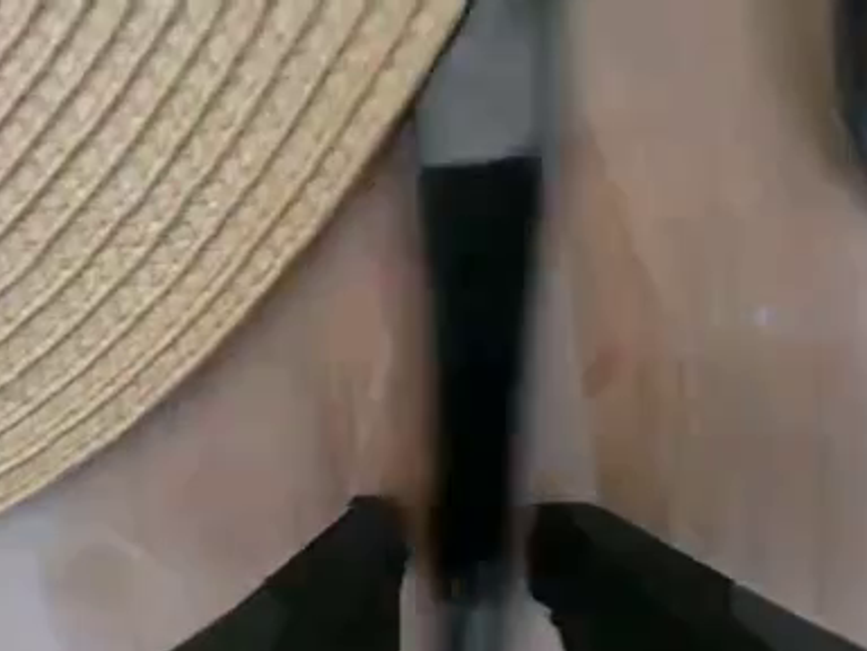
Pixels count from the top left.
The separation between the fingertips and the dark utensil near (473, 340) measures 3.4 cm.
